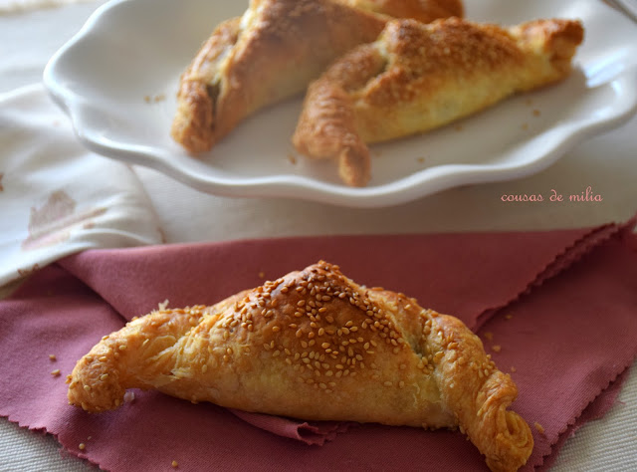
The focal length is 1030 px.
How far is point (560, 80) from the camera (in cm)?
45.5
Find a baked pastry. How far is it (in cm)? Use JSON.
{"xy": [426, 82], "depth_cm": 42.8}
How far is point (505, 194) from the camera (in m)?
0.427
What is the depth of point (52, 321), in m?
0.369
